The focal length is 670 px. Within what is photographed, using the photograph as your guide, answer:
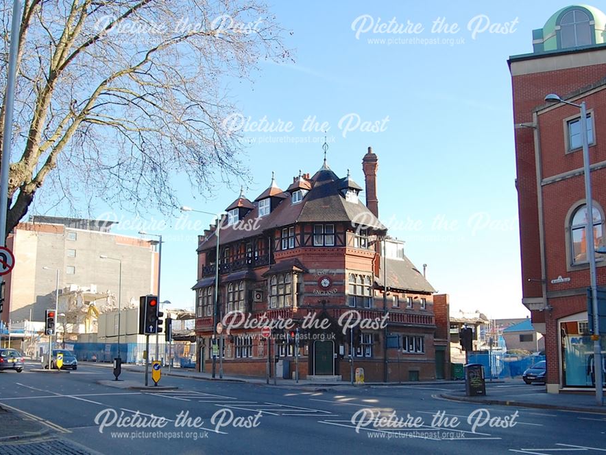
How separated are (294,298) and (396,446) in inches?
1223

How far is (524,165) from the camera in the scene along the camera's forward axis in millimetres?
29845

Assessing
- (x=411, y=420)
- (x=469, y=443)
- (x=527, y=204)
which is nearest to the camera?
(x=469, y=443)

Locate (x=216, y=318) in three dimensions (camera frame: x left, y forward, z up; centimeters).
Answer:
(642, 4970, -681)

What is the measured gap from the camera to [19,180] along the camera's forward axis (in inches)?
613

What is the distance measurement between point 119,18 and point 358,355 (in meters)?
31.6

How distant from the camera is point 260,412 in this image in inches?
688

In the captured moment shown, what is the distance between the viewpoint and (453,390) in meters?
33.0

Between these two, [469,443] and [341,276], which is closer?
[469,443]

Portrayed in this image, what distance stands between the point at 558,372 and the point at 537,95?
12381 mm

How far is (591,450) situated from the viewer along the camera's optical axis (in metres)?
10.9

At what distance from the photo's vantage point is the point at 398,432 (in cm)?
1332

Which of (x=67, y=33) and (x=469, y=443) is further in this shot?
(x=67, y=33)

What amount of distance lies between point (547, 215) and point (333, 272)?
59.7 feet

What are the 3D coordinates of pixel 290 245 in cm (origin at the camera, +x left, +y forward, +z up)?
(86, 4501, -121)

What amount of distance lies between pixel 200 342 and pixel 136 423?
1565 inches

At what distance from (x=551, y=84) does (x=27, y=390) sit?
2547 cm

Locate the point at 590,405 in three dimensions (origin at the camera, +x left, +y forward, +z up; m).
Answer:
(-8.75, 20.18, -5.42)

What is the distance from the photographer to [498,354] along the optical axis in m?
55.1

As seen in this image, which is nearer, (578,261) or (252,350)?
(578,261)

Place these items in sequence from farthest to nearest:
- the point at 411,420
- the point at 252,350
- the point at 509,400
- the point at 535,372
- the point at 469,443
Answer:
1. the point at 252,350
2. the point at 535,372
3. the point at 509,400
4. the point at 411,420
5. the point at 469,443

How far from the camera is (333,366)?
42.2 m

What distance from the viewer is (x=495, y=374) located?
173ft
